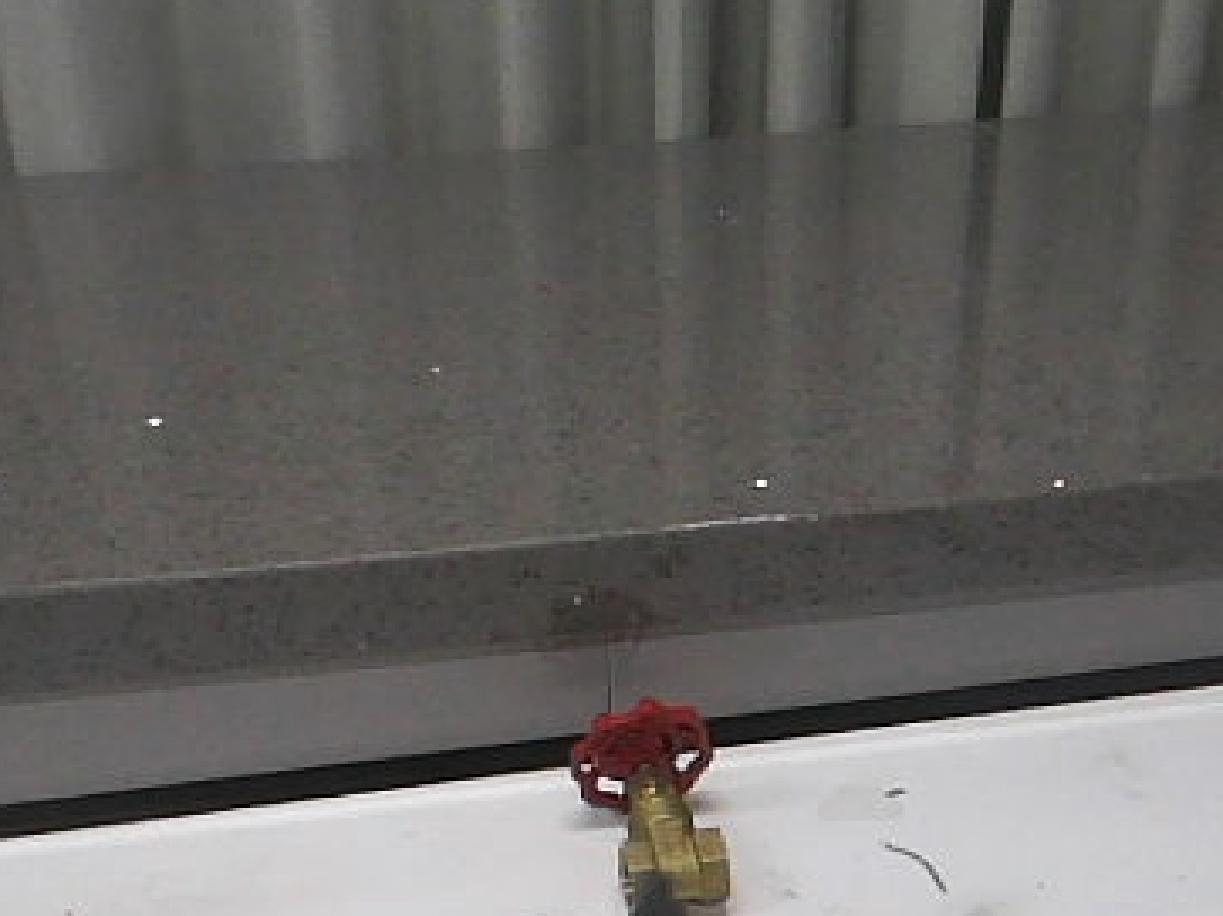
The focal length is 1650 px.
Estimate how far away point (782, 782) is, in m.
0.620
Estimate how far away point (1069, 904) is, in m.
0.550
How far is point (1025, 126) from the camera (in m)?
1.176
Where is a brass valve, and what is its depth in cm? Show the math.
Pixel: (663, 843)
Edge pixels: (630, 834), (721, 834)
Size in the image = 721 - 630 = 91 px
True size ≈ 3.0 cm
Distance from the camera = focal length × true size / size in the image = 1650 × 3.0 / 91 = 54.4 cm
